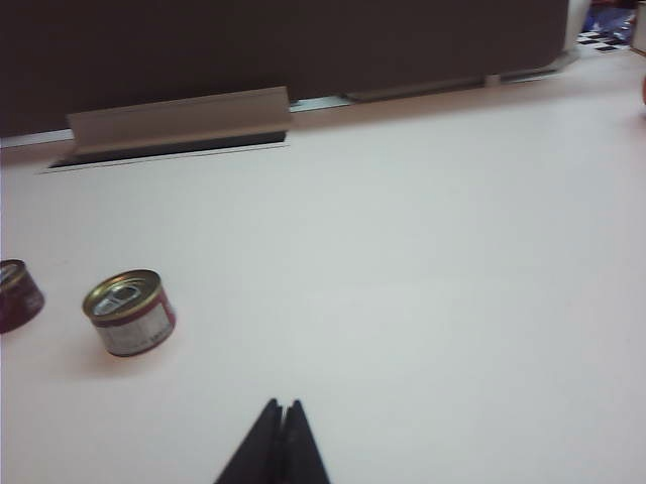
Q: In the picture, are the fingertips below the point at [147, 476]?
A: No.
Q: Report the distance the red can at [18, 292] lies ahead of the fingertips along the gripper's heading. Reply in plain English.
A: Moving straight along its axis, the tool tip reaches the level of the red can at [18, 292] after 0.226 m.
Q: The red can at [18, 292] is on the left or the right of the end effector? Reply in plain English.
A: In this image, the red can at [18, 292] sits on the gripper's left.
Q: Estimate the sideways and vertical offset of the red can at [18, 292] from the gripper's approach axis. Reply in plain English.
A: The sideways and vertical offset from the gripper's axis to the red can at [18, 292] is 0.245 m to the left and 0.148 m down.
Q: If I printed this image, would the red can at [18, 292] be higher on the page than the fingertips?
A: Yes.
